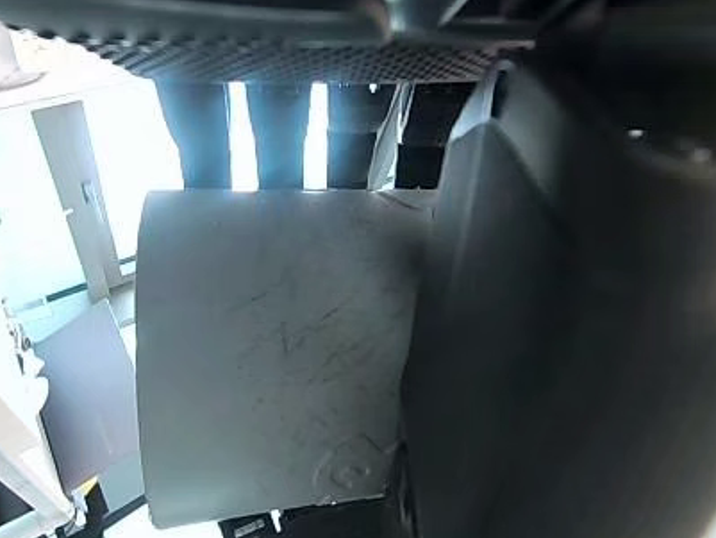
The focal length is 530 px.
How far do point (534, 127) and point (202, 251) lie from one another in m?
0.07

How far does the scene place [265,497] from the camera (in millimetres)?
112

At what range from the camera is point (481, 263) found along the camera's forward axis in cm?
6.2

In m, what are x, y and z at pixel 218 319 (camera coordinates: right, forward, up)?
(-0.026, 0.100, -0.009)

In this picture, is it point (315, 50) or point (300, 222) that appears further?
point (300, 222)

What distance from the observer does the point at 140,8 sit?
50 millimetres

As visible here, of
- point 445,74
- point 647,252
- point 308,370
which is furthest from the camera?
point 308,370

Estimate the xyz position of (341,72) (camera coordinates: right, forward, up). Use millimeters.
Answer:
(-2, 72, 27)

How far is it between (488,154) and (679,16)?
0.067 ft

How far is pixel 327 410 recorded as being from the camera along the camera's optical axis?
10.1 cm

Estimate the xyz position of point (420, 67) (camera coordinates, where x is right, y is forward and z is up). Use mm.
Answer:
(8, 71, 27)

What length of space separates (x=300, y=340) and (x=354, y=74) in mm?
48

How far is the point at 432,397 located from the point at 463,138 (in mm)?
34

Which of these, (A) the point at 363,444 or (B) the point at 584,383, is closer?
(B) the point at 584,383

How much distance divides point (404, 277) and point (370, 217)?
1.6 centimetres

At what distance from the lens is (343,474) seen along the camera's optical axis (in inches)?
4.31

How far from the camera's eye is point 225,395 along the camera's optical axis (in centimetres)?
10.3

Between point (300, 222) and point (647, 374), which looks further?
point (300, 222)

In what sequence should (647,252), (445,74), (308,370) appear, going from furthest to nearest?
(308,370) > (445,74) > (647,252)

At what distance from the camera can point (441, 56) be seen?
65 millimetres

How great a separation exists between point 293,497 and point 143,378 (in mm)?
40

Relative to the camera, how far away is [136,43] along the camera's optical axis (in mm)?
58

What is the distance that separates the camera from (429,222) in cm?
11.4
